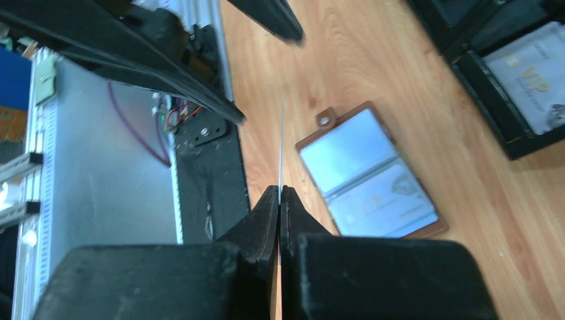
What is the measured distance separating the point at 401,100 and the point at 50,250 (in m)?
0.686

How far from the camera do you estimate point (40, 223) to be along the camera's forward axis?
0.595 m

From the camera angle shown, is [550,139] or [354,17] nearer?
[550,139]

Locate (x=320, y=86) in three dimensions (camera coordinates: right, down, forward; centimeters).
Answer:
(5.2, -9.3, 36.9)

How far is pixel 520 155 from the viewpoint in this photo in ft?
0.774

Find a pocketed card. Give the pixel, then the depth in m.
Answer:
(394, 201), 0.295 m

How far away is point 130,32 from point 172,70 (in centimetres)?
1.8

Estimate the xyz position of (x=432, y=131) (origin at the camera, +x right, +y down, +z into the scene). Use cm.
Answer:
(16.2, -2.8, 30.0)

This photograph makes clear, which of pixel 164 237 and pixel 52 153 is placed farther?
pixel 52 153

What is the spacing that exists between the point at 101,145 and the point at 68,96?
0.193m

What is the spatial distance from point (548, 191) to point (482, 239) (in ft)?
0.224

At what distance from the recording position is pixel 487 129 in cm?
27.8

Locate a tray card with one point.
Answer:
(534, 74)

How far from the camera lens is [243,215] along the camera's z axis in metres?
0.382

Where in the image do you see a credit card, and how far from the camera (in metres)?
[280,143], 0.380 metres

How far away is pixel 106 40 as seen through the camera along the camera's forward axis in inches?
3.61

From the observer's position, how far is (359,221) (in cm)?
30.7

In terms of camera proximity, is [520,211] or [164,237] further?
[164,237]

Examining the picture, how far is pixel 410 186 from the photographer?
29.1 centimetres

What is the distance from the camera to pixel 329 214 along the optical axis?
33.3 cm
